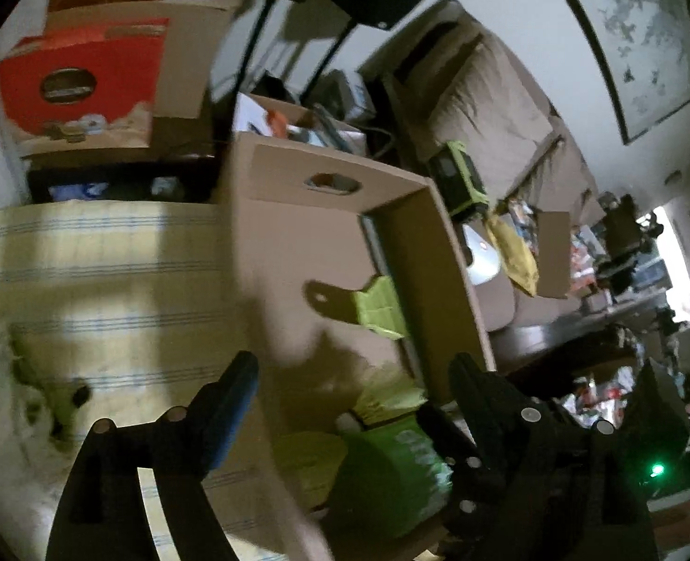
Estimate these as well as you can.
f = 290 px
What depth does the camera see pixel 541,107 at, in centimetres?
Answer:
74.9 centimetres
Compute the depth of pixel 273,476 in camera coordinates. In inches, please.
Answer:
5.2 inches
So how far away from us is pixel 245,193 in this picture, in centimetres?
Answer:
18.4 centimetres
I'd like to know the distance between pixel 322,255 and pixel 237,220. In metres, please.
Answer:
0.143 metres
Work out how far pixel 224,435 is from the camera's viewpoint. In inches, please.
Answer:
3.0 inches
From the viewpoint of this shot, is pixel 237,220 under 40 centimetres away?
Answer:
yes
